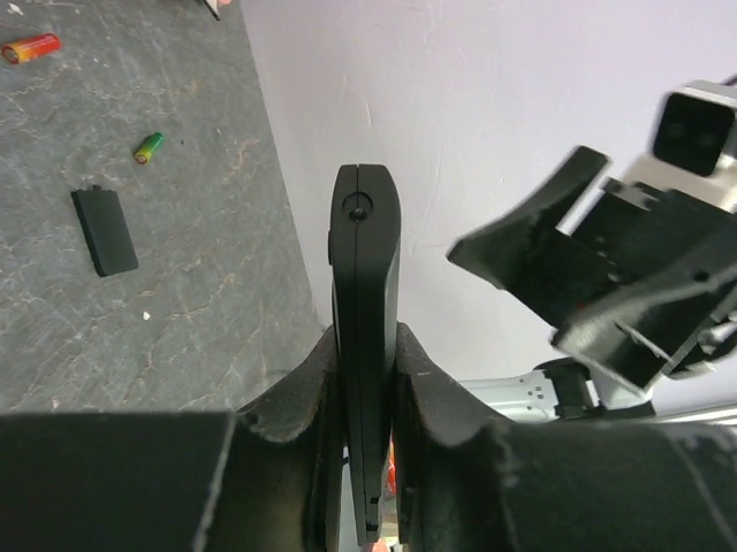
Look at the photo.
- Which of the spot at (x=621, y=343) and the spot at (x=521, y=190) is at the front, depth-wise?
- Going with the spot at (x=621, y=343).
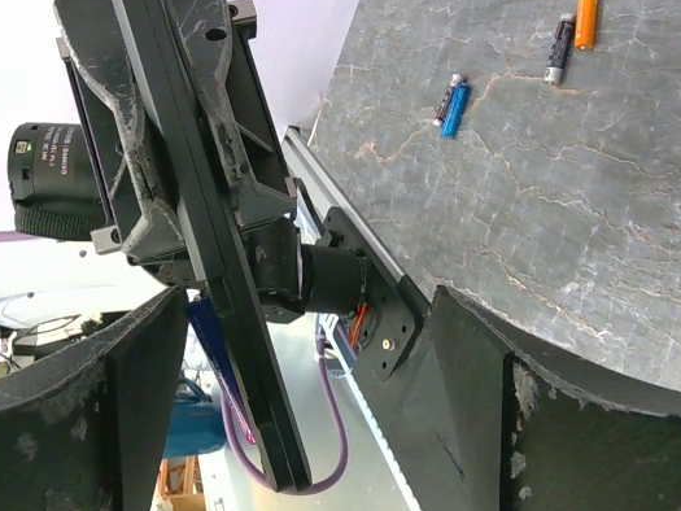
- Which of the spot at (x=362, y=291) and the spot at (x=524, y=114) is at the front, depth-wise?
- Going with the spot at (x=524, y=114).
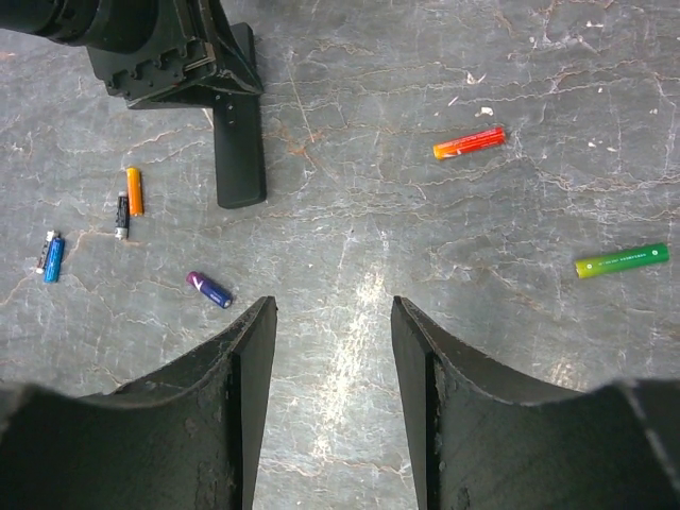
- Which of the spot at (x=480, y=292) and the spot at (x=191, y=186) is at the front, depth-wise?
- Going with the spot at (x=480, y=292).
